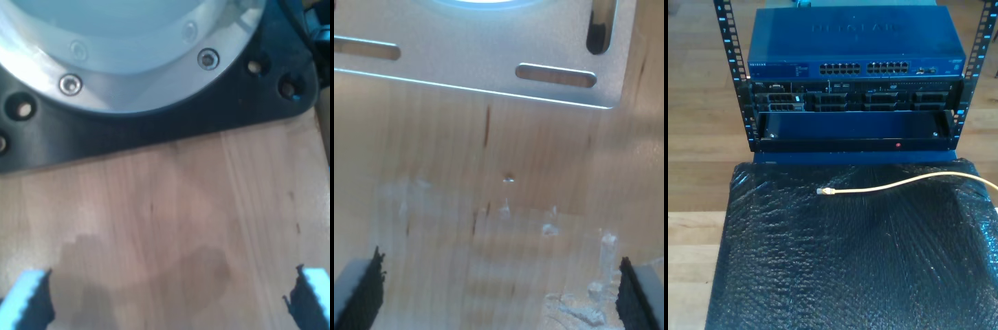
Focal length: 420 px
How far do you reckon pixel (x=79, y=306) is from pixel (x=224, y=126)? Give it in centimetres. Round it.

approximately 9cm

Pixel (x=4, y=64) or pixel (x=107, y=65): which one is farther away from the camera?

pixel (x=4, y=64)

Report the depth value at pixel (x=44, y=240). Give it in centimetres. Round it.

approximately 17cm

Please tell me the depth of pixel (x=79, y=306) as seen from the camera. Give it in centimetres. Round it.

approximately 17cm

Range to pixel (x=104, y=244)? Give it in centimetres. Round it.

approximately 17cm

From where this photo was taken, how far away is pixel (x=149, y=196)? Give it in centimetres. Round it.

approximately 17cm

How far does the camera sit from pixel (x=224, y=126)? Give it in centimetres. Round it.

approximately 17cm

